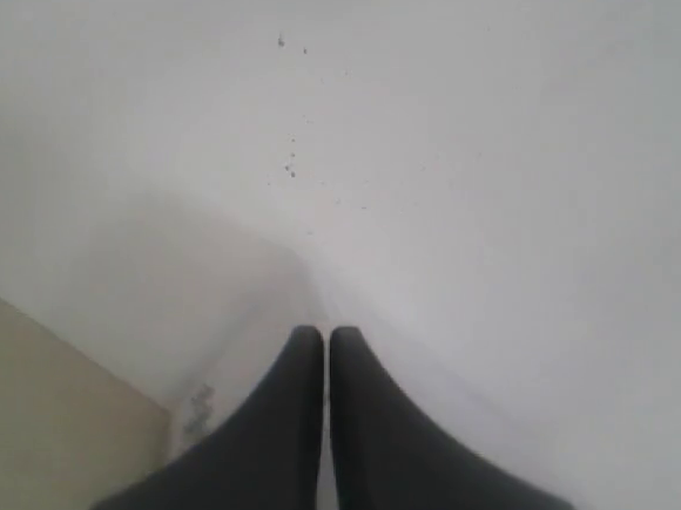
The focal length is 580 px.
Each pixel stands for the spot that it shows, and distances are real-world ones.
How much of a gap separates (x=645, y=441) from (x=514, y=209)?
328mm

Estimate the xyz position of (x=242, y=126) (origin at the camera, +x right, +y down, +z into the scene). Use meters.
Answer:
(-0.100, -0.132, 0.585)

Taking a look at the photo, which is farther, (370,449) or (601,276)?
(601,276)

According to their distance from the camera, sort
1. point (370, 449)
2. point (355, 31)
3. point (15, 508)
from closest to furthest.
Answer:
1. point (370, 449)
2. point (15, 508)
3. point (355, 31)

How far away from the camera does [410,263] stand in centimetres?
63.0

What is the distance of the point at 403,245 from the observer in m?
0.624

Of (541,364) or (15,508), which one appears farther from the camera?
(541,364)

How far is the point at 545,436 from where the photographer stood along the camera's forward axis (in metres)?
0.691

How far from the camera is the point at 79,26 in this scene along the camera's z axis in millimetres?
548

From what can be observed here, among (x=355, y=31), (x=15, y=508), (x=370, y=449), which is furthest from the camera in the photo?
(x=355, y=31)

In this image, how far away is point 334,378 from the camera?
0.096 meters

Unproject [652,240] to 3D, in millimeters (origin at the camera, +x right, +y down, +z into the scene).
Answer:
(334, -15, 631)

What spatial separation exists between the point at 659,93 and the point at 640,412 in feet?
1.175

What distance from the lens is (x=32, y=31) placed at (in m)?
0.548

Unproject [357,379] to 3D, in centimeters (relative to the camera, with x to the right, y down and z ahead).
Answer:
(0.3, 1.9, 9.0)

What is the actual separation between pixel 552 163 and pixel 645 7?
166 mm

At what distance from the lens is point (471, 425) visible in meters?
0.691

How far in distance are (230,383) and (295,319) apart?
0.119m

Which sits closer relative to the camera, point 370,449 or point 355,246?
point 370,449

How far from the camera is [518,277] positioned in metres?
0.632

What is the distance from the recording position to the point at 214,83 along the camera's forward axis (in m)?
0.571

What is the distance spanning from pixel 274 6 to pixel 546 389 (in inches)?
20.06

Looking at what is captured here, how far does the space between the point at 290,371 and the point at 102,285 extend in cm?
60.1
